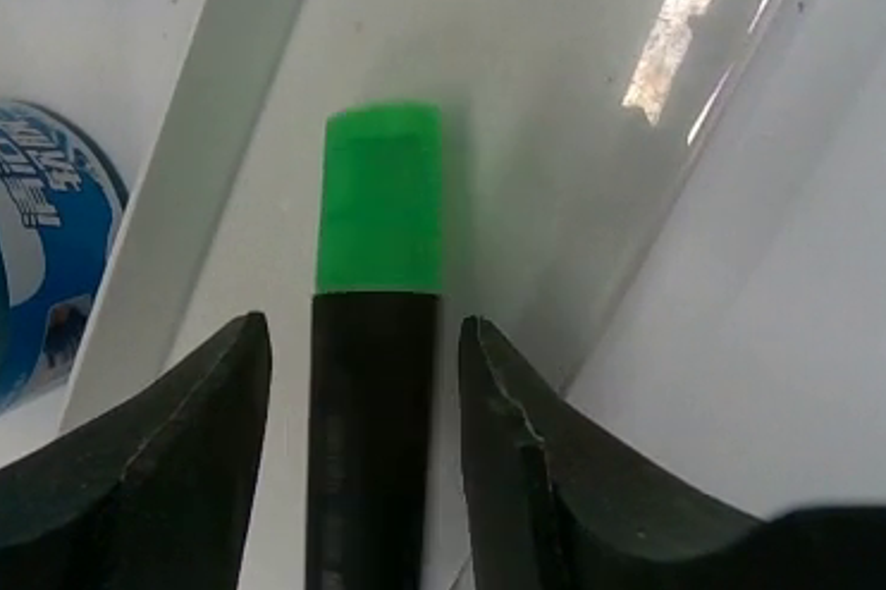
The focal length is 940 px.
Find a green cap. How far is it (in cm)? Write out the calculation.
Position in the image: (380, 216)
Endpoints: (379, 291), (382, 107)
Size in pixels = √((382 - 379)² + (291 - 107)²) = 184 px
True size ≈ 3.0 cm
Depth = focal length · true size / size in pixels = 940 · 3.0 / 184 = 15.3 cm
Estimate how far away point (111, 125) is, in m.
0.197
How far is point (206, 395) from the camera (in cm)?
11.0
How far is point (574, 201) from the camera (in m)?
0.166
